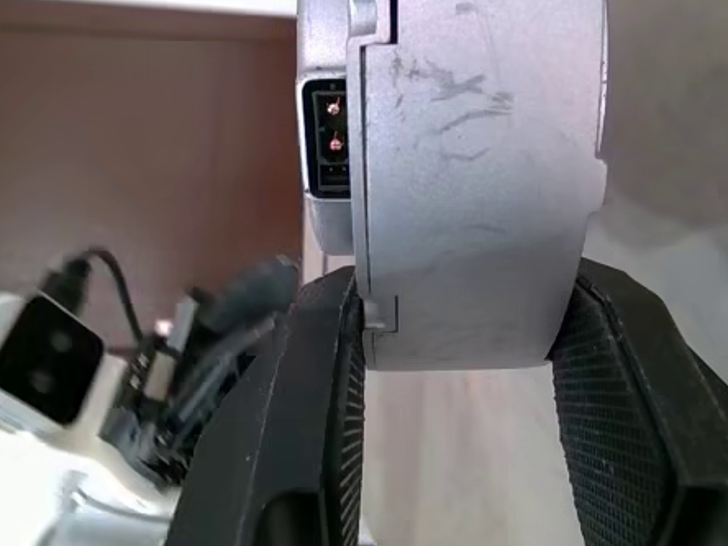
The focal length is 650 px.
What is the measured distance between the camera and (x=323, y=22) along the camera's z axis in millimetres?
87

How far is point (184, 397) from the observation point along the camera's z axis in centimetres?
24.0

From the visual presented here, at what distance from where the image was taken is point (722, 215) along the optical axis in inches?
4.63

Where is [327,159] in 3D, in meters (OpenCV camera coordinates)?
(-0.005, -0.016, 0.090)

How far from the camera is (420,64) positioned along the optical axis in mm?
69

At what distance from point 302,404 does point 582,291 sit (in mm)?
38

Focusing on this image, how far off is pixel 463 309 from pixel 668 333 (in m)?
0.024

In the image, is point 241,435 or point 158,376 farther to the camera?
point 158,376

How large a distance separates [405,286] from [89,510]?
0.278m

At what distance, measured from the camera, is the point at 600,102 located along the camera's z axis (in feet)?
0.223

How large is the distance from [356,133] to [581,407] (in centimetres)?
4.4

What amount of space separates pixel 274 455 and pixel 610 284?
0.046m

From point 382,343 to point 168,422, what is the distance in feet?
0.587

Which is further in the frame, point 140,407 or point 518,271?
point 140,407

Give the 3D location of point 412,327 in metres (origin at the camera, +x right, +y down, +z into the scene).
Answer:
(0.006, 0.007, 0.084)

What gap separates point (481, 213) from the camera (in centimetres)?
7.3

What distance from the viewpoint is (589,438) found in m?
0.077

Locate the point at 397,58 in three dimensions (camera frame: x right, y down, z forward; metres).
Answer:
(0.004, -0.024, 0.069)

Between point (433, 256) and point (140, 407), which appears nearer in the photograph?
point (433, 256)

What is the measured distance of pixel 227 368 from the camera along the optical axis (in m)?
0.226

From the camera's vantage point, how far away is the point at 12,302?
0.247 metres
